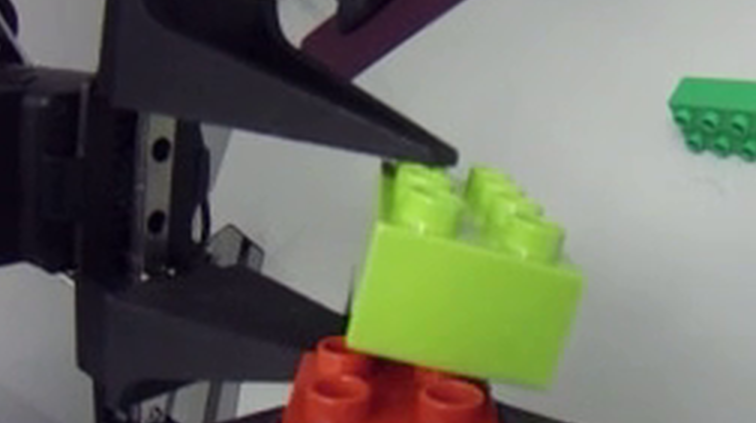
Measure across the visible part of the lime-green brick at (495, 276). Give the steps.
Real size ≈ 3.0 cm
Edges: (368, 247), (578, 296)
Size in the image = √((578 - 368)² + (296 - 247)²) = 216 px
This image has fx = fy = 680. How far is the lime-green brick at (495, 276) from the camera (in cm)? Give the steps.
Depth = focal length · real size / size in the image = 680 · 3.0 / 216 = 9.4 cm
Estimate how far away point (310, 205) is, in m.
0.552
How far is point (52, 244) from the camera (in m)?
0.165
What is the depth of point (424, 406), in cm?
9.6
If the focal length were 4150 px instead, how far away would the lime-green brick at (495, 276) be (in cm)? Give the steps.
Depth = focal length · real size / size in the image = 4150 · 3.0 / 216 = 57.6 cm
